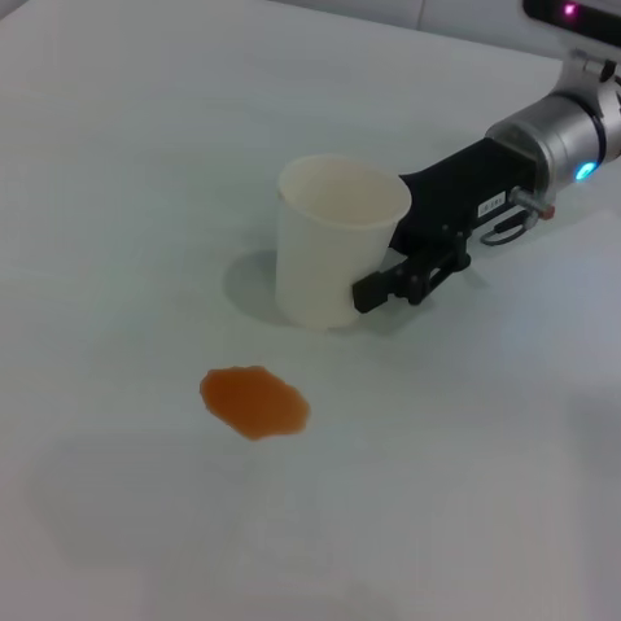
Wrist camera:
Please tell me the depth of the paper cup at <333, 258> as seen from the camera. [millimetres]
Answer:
413 millimetres
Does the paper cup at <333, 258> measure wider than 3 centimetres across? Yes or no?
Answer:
yes
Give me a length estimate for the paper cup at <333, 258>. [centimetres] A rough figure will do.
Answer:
10 centimetres
